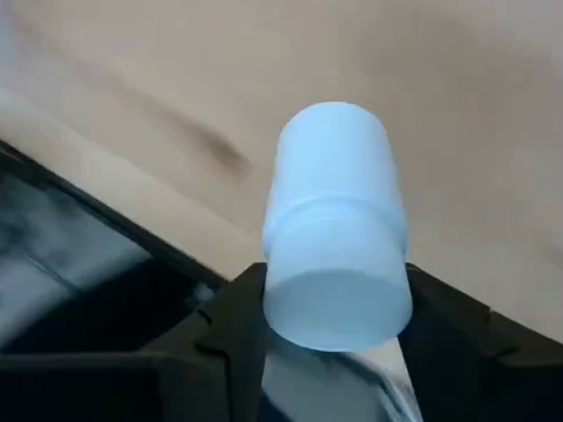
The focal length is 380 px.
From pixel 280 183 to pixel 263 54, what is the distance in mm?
95

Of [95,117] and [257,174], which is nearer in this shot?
[257,174]

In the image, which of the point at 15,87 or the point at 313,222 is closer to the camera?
the point at 313,222

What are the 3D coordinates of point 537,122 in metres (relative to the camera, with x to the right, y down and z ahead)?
(0.098, -0.034, 0.140)

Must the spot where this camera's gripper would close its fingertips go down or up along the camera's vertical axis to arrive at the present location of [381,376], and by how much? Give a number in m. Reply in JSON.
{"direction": "down", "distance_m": 0.090}

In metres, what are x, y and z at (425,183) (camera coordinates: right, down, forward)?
(0.065, -0.013, 0.170)

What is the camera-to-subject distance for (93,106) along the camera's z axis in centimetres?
23.0

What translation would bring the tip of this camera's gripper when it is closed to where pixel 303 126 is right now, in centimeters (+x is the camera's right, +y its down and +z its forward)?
(-0.7, -4.5, 0.8)

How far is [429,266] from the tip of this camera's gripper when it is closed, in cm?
10.3

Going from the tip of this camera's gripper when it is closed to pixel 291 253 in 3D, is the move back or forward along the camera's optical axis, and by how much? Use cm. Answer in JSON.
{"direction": "back", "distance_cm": 2.7}

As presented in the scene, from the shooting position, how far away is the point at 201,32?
0.586ft

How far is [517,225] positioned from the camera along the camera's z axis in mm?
162

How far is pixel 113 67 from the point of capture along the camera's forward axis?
0.210 m

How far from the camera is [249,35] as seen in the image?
17.0 cm

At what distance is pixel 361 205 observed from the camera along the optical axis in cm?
8.7

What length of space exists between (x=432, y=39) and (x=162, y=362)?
14.8cm

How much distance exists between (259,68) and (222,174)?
65 millimetres

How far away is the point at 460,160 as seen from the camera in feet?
0.522

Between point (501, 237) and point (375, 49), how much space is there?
10.0 cm

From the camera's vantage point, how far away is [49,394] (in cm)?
3.6

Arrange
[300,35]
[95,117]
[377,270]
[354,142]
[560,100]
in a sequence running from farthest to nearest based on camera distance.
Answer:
[95,117] > [300,35] > [560,100] > [354,142] > [377,270]

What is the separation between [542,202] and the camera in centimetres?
15.3

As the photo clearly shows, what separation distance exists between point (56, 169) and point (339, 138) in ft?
0.804

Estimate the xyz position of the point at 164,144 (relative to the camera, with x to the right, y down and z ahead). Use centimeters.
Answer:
(-6.8, -3.9, 22.2)

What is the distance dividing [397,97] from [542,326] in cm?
13.4

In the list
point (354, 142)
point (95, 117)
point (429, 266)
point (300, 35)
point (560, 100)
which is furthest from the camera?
point (95, 117)
